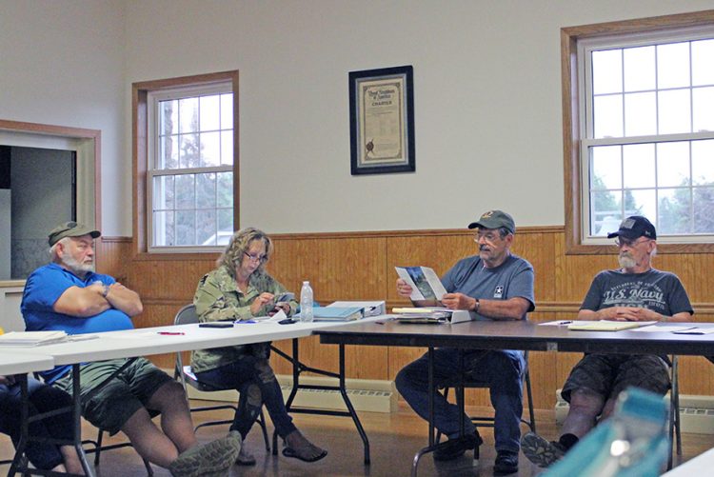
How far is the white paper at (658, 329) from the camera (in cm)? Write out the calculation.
Edge pixels: (636, 328), (692, 328)
Real span across the line of sight: about 20.4 cm
Span in the image = 692 - 636 = 56 px
Focal length: about 880 px
Depth = focal length * real span / span in the image = 880 * 20.4 / 56 = 320.6 cm
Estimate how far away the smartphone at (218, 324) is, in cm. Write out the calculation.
Edge pixels: (198, 326), (234, 323)
Real span across the line of sight: about 14.9 cm
Span in the image = sqrt((234 - 198)^2 + (326 - 323)^2) = 36 px
Depth = focal length * real span / span in the image = 880 * 14.9 / 36 = 364.2 cm
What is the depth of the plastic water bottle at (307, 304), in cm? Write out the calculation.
Edge pixels: (306, 280), (306, 321)
Real span across the line of sight: about 18.6 cm
Span in the image = 321 - 280 = 41 px
Depth = focal length * real span / span in the image = 880 * 18.6 / 41 = 399.2 cm
